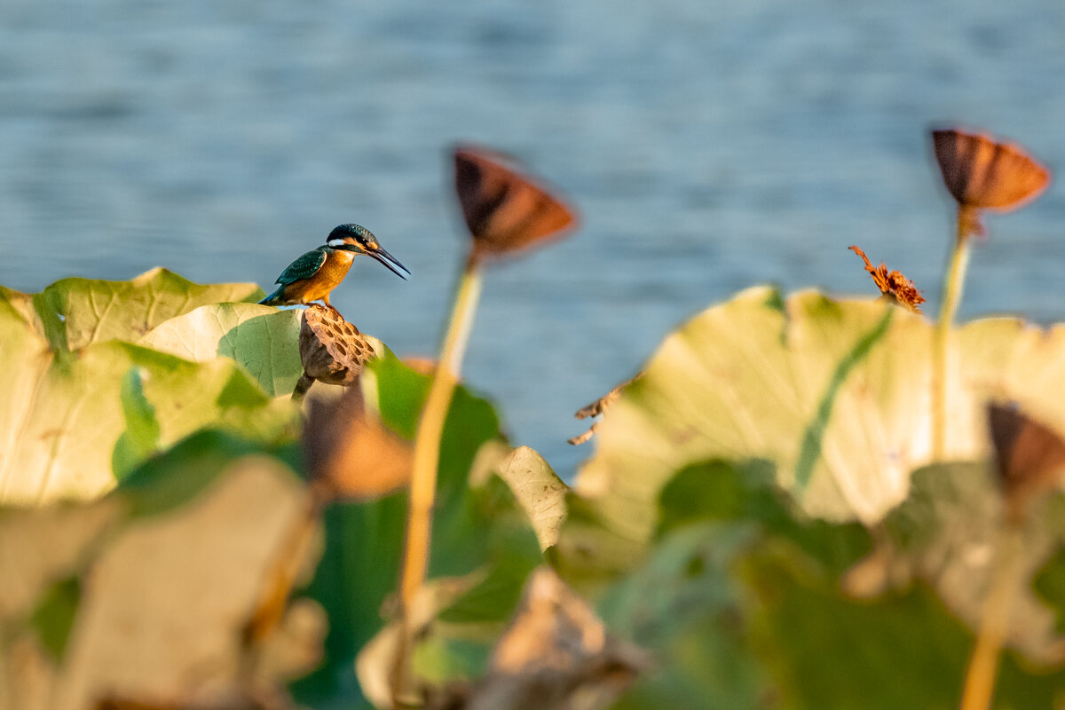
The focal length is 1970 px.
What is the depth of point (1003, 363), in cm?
150.5
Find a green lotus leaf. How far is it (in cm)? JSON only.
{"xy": [117, 307], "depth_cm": 187.3}
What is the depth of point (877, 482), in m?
1.44
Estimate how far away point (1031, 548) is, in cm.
127.9
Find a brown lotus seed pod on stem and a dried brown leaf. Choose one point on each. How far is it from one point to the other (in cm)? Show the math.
Brown lotus seed pod on stem: at (974, 195), depth ~ 142.9 cm
Dried brown leaf: at (893, 284), depth ~ 178.5 cm
Gap across the image ~ 5.2 cm
Depth gap = 178.5 - 142.9 = 35.6 cm
Total distance = sqrt(gap across the image**2 + depth gap**2) = sqrt(5.2**2 + 35.6**2) = 36.0 cm
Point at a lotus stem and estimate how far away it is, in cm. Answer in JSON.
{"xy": [431, 447], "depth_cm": 131.2}
